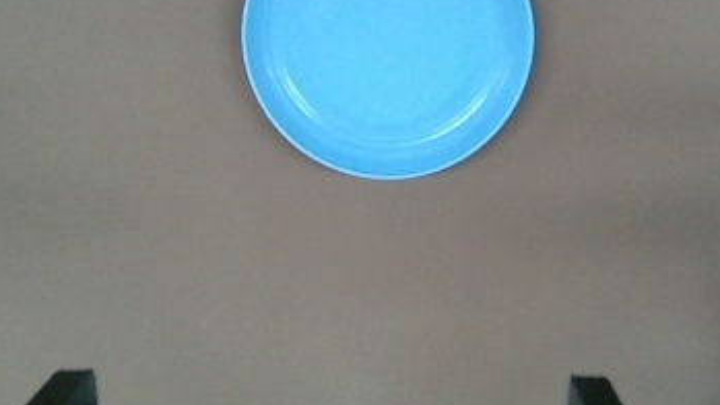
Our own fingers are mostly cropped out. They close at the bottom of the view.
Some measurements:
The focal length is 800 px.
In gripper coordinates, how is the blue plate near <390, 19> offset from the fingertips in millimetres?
Should be 13 mm right, 72 mm up and 410 mm forward.

